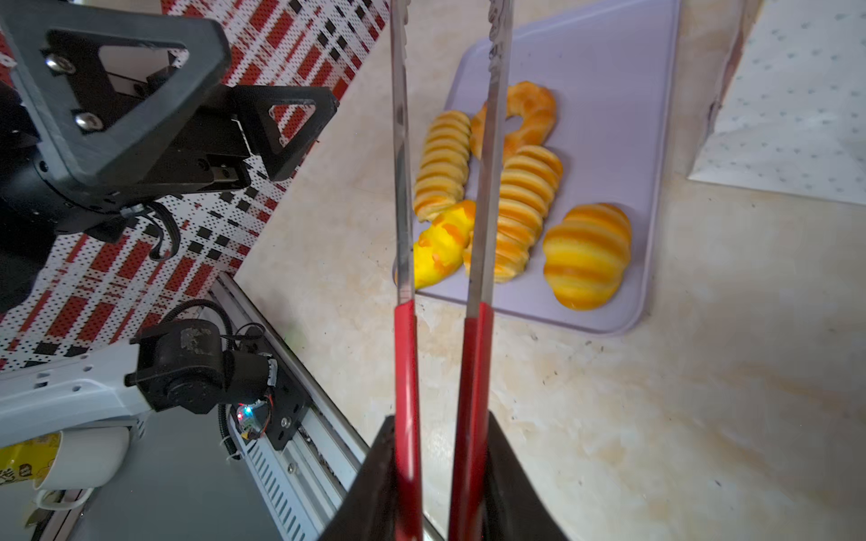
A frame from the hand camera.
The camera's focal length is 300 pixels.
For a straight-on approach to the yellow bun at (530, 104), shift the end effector eleven centimetres to the right and eight centimetres up.
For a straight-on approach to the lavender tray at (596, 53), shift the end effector nineteen centimetres to the right and fourteen centimetres up.
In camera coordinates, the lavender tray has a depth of thirty-six centimetres.
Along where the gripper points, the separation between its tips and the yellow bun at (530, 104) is thirty-two centimetres.
